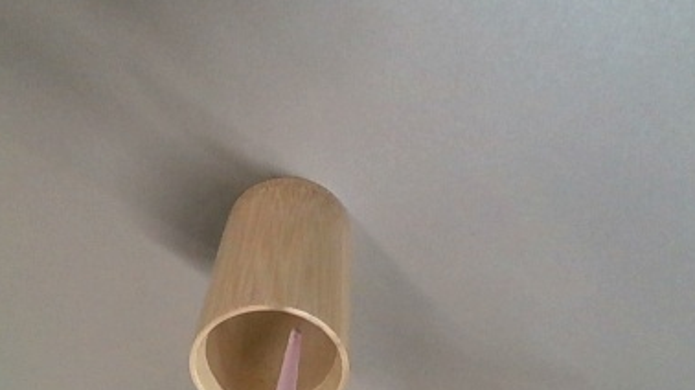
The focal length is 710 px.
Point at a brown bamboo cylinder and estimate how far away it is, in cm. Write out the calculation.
Pixel: (280, 280)
Endpoints: (204, 300), (347, 302)
Size in the image = √((347 − 204)² + (302 − 300)²) = 143 px
True size ≈ 7.3 cm
Depth = focal length × true size / size in the image = 710 × 7.3 / 143 = 36.2 cm
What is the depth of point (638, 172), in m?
0.418
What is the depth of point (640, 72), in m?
0.386
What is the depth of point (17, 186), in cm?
45.1
